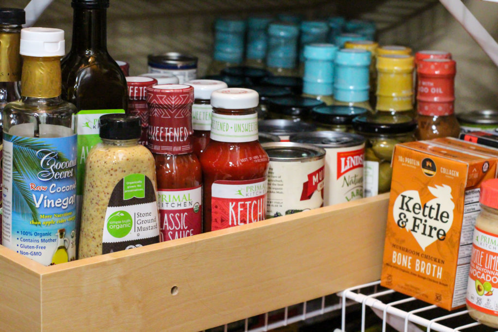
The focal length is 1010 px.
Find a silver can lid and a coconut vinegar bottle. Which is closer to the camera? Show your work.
Silver can lid: pixel (329, 139), depth ≈ 104.9 cm
Coconut vinegar bottle: pixel (40, 155), depth ≈ 84.5 cm
Depths: 84.5 < 104.9
Closer to the camera: coconut vinegar bottle
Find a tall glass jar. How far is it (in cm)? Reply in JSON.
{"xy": [381, 147], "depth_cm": 105.9}
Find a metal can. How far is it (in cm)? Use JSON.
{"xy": [339, 163], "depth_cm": 101.2}
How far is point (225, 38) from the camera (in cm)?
134.3
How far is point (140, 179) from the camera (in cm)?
86.9
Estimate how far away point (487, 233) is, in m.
0.909
